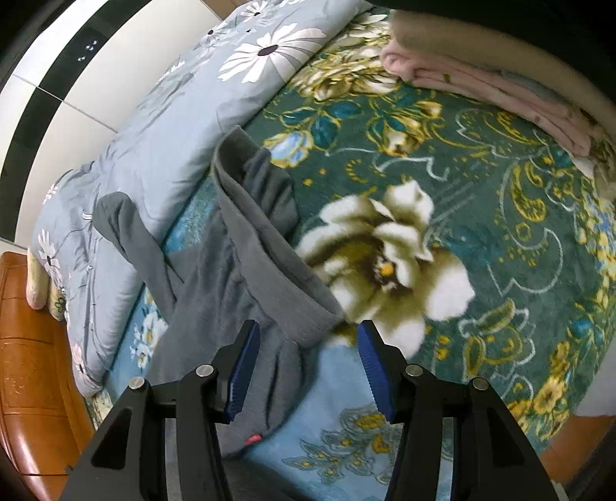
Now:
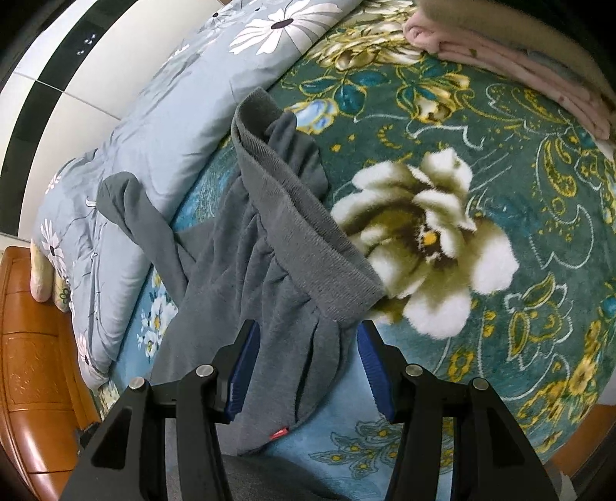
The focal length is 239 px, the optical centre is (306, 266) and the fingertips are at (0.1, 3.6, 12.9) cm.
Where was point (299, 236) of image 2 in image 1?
[265, 270]
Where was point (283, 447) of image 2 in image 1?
[259, 452]
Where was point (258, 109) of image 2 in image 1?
[237, 147]
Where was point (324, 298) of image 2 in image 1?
[286, 323]
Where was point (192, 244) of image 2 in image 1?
[181, 267]
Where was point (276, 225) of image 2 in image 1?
[247, 259]
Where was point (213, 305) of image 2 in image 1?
[197, 324]
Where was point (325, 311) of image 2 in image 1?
[287, 334]
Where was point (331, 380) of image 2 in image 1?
[296, 393]
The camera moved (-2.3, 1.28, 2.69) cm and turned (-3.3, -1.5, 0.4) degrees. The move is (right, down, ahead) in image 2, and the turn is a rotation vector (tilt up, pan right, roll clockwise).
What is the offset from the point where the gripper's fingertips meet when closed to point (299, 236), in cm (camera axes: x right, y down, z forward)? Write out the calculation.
Same point in image 1: (265, 270)
Lens distortion: small
With the camera's turn undone = (265, 270) rotated by (3.3, 1.5, -0.4) degrees = (271, 257)
Shift in x = 271 - 299 = -28 px
Pixels from centre = 271 - 306 = -35 px
Depth = (focal length · move right - pixels from centre · move ahead) / shift = (239 · (-2.3) - (-35) · 2.69) / (-28) = (-549.7 - (-94.15)) / (-28) = -455.55 / (-28) = 16.3 cm
Right of the camera = (x - centre x) · depth / focal length = (299 - 306) · 16.3 / 239 = -0.5 cm
Down from the camera = (y - centre y) · depth / focal length = (236 - 266) · 16.3 / 239 = -2.0 cm
Offset = (right, down, depth) - fingertips = (-0.5, -2.0, 16.3) - (0.1, 3.6, 12.9) = (-0.6, -5.6, 3.4) cm
Between the fingers? no
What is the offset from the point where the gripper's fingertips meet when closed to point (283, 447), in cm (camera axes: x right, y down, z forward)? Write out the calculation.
Same point in image 1: (259, 452)
Lens distortion: too large to triangulate
Depth by eye ≈ 20.1 cm
Right of the camera ≈ -2.5 cm
Down from the camera ≈ 19.3 cm
Offset = (right, down, depth) - fingertips = (-2.5, 19.3, 20.1) - (0.1, 3.6, 12.9) = (-2.6, 15.7, 7.2) cm
Between the fingers? no
